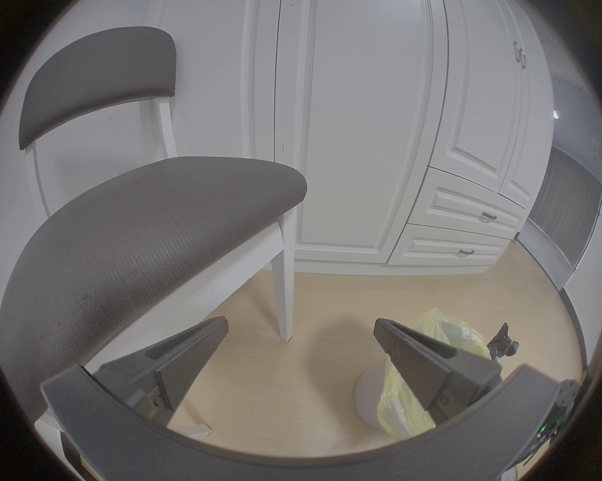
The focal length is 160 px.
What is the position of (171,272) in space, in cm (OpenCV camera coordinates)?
(-6.2, 1.5, 6.4)

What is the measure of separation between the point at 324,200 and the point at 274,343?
0.418 m

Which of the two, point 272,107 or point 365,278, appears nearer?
point 272,107

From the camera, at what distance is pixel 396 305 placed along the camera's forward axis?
1.691ft

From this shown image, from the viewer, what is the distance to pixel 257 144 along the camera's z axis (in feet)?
1.115

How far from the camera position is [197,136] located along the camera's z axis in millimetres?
317

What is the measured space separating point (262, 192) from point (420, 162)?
0.438 metres

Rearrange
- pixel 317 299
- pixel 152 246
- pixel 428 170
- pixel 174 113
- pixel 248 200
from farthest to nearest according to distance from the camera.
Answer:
pixel 317 299, pixel 428 170, pixel 174 113, pixel 248 200, pixel 152 246

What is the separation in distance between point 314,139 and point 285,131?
66 mm

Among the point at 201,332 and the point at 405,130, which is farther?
the point at 405,130

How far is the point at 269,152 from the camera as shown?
0.352 metres

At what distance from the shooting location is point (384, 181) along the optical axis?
0.381 m

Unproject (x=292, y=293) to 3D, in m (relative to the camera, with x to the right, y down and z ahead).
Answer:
(-0.014, 0.096, 0.286)

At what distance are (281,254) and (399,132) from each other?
0.386 m

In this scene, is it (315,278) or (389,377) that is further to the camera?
(315,278)

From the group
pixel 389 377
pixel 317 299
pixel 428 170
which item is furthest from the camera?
pixel 317 299

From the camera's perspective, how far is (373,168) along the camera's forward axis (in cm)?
36.3

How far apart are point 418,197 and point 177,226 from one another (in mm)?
529

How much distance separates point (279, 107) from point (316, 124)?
0.089m

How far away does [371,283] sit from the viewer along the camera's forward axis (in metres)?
0.594

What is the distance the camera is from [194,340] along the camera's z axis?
6.0 centimetres

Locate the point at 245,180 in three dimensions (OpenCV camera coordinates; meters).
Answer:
(-0.047, -0.052, 0.130)

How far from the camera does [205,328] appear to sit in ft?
0.243
